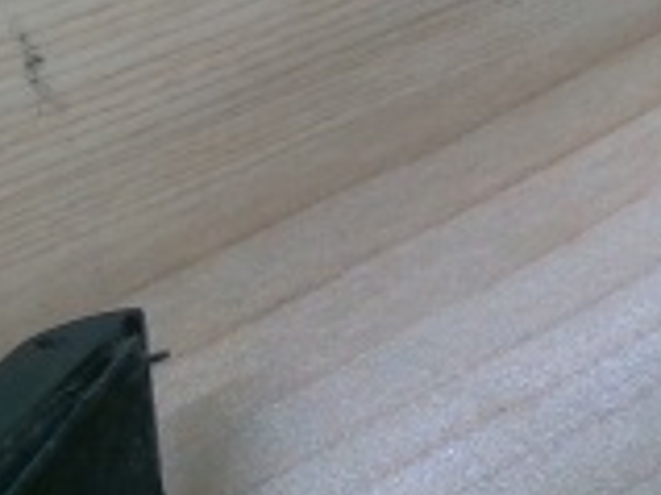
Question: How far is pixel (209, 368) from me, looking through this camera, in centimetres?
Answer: 11.4 centimetres

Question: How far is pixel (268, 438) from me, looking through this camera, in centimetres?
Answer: 11.0 centimetres

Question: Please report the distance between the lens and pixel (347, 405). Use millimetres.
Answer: 110 millimetres

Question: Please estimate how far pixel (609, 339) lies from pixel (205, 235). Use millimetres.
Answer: 54 millimetres

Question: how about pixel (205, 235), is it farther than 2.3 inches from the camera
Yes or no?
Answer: yes

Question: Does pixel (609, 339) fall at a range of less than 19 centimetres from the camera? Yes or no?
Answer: yes

